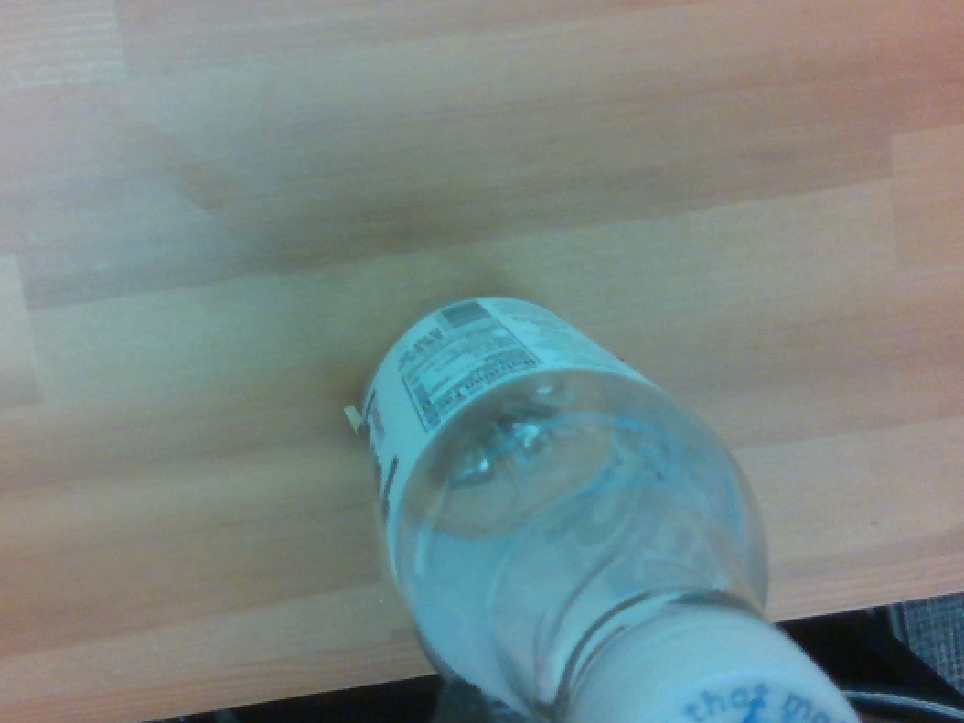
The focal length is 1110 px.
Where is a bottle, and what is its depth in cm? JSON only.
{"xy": [564, 509], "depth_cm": 17.3}
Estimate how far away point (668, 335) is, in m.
0.318
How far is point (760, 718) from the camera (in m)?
0.122
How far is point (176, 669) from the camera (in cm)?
31.7
